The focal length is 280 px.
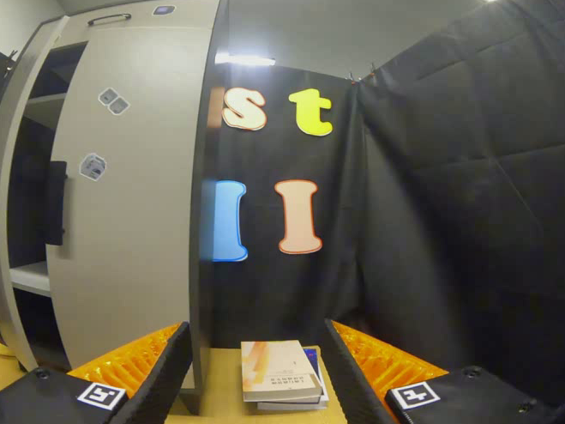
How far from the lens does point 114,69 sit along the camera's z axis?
0.384 meters

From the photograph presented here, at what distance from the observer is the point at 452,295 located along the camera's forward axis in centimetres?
66.5

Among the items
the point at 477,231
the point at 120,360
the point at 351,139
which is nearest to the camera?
the point at 120,360

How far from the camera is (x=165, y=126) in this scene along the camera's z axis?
1.360 feet

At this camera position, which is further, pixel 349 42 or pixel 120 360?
pixel 349 42

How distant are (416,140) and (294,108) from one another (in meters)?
0.545

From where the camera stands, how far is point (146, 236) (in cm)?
40.4

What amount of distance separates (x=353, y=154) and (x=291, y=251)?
0.551 m

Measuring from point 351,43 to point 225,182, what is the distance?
1255mm

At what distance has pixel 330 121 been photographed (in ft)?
3.813

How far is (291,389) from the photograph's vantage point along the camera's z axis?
499mm

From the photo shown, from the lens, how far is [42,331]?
0.453m

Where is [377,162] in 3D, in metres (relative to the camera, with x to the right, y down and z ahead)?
(0.394, -0.226, 1.054)

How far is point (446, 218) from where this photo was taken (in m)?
0.731

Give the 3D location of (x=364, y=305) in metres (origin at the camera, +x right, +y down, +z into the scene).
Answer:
(0.330, 0.411, 0.982)

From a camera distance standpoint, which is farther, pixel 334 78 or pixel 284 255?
pixel 334 78

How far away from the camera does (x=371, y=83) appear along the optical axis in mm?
1108

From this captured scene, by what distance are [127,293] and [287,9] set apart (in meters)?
1.813

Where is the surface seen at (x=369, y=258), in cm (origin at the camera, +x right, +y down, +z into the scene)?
(34.2, 20.6, 101.7)

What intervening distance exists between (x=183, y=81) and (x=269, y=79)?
0.814 meters

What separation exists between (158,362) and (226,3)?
2.412 feet

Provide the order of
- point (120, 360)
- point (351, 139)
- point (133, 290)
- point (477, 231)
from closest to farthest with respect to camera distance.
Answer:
1. point (120, 360)
2. point (133, 290)
3. point (477, 231)
4. point (351, 139)

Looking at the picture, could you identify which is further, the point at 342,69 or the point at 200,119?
the point at 342,69
